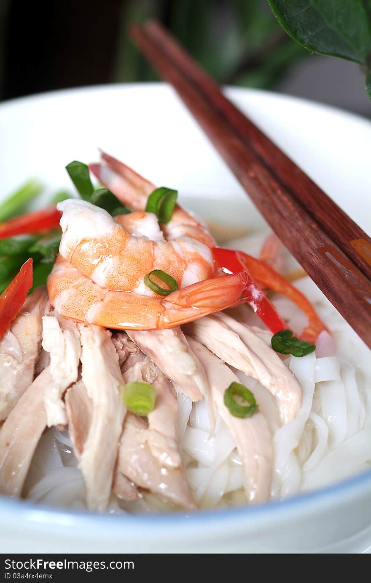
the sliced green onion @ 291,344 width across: 0.7 cm
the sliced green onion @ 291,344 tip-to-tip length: 1.4 cm
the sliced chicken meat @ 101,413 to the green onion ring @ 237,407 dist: 3.9 cm
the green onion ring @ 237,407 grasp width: 1.1 cm
